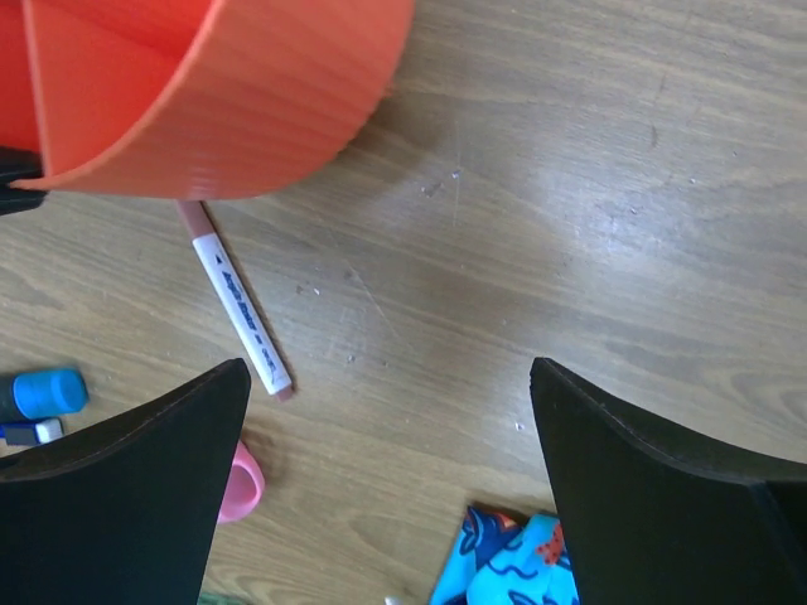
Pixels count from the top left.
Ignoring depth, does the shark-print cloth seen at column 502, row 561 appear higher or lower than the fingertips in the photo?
lower
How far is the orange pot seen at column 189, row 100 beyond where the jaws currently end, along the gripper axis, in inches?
0.8
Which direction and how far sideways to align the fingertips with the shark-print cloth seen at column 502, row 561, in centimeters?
right: 5.1
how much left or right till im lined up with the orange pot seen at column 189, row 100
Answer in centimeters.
left: 4.0
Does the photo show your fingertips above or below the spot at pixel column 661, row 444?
above
